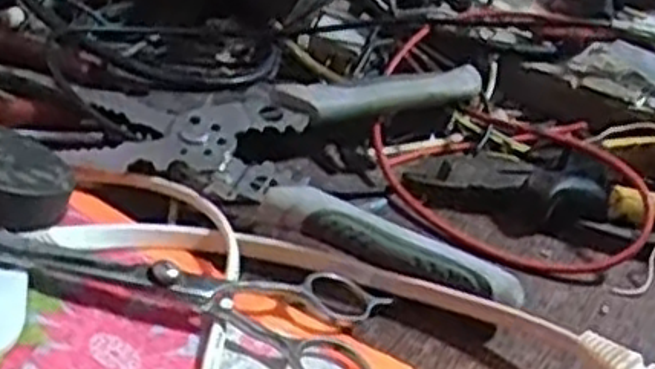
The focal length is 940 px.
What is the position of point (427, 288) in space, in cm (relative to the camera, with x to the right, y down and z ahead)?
(3.6, 3.7, 33.5)

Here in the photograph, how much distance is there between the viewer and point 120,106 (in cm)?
38.2

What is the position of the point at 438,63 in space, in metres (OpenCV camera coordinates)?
(0.054, -0.059, 0.453)

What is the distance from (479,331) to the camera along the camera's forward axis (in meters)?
0.332

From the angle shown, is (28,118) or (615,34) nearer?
(28,118)

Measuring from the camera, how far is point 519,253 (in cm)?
37.5

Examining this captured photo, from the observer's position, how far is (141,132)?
38.1 cm

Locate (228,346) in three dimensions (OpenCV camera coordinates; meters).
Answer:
(-0.031, 0.051, 0.299)

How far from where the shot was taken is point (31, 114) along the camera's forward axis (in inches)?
15.62

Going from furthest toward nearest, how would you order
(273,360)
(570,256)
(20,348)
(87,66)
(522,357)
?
(87,66)
(570,256)
(522,357)
(273,360)
(20,348)

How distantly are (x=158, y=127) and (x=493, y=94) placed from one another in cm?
17.3

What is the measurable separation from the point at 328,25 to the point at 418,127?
0.250ft

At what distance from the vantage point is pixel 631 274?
0.373 meters

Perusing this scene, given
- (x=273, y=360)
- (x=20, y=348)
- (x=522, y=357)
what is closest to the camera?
(x=20, y=348)

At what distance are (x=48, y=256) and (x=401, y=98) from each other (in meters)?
0.190

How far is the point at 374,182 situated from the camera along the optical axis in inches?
15.93

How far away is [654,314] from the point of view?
0.354 meters

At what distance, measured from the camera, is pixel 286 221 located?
1.141ft

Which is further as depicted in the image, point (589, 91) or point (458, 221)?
point (589, 91)

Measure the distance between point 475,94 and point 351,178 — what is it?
7.5 centimetres

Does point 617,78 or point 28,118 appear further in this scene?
point 617,78

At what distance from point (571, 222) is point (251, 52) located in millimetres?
181

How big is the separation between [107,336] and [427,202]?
0.161 meters
